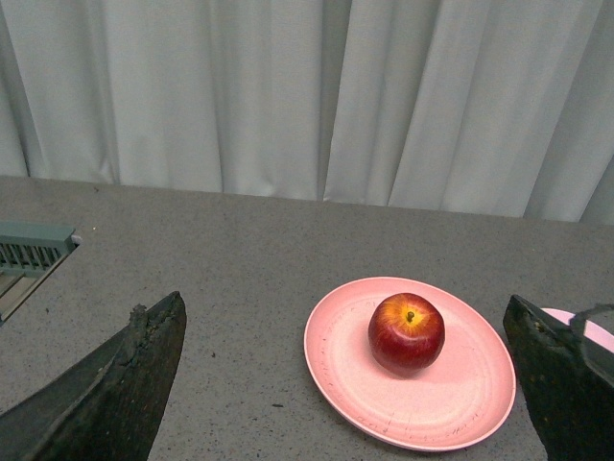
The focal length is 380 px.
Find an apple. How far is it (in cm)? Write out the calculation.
Position in the image: (406, 326)
Opposite edges: (388, 370), (423, 299)
Size in pixels = sqrt((423 - 388)^2 + (370 - 299)^2) = 79 px
Real size ≈ 8.3 cm
Depth = focal length * real size / size in pixels = 380 * 8.3 / 79 = 39.9 cm
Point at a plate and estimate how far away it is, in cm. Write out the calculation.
Position in the image: (446, 408)
Opposite edges: (311, 315), (508, 413)
Size in pixels = sqrt((508 - 311)^2 + (413 - 315)^2) = 220 px
Real size ≈ 22.1 cm
Depth = focal length * real size / size in pixels = 380 * 22.1 / 220 = 38.2 cm
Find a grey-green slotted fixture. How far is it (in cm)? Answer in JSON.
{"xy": [33, 249], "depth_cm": 61.8}
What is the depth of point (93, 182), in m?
0.773
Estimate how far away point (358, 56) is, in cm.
58.8
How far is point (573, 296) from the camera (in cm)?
56.0
